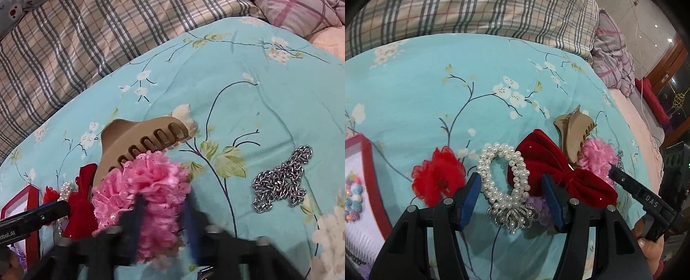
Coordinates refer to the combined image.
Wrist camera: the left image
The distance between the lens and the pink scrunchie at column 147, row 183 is 4.3in.
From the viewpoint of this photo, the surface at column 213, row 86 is 7.4in away.
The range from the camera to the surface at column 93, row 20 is 11.3in.
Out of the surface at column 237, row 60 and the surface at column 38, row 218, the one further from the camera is the surface at column 237, row 60.
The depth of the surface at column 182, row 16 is 12.8in.
